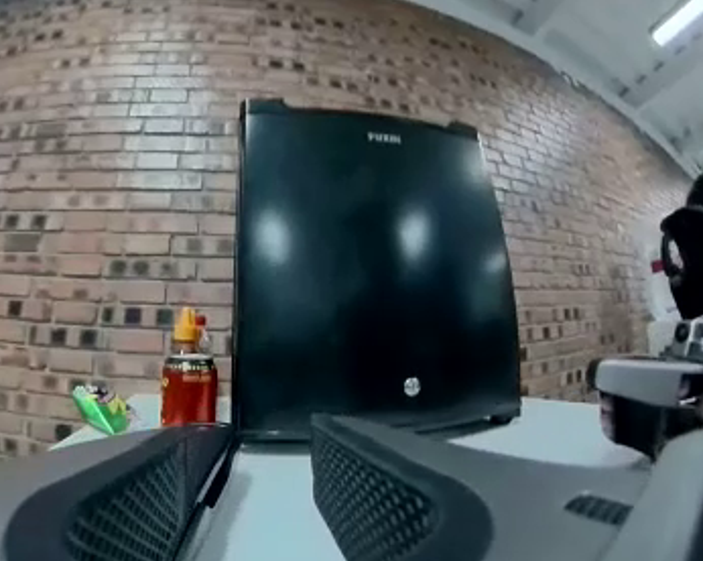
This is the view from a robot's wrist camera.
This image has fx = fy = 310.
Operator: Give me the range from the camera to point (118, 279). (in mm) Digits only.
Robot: 588
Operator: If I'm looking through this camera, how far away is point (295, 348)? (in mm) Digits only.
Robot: 350
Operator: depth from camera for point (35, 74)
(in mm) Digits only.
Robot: 535
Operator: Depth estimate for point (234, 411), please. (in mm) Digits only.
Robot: 316
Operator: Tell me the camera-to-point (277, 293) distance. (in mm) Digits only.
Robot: 357
